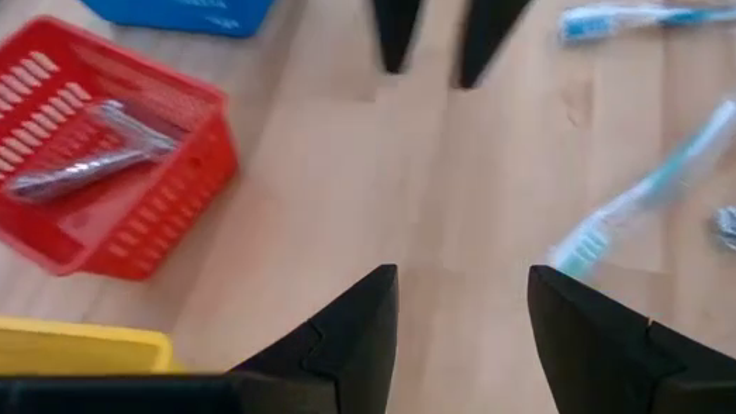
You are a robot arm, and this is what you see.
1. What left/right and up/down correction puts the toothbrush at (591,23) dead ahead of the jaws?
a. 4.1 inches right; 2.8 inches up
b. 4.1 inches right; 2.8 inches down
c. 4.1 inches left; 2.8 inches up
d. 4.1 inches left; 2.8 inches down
a.
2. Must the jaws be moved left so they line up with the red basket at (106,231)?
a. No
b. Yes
b.
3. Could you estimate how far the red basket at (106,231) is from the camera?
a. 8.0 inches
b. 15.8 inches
a.
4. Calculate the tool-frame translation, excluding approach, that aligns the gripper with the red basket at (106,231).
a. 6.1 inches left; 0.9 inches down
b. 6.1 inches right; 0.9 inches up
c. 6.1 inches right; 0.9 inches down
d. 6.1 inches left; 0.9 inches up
a.
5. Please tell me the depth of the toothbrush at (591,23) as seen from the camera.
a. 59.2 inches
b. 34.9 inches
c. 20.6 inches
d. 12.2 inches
d.
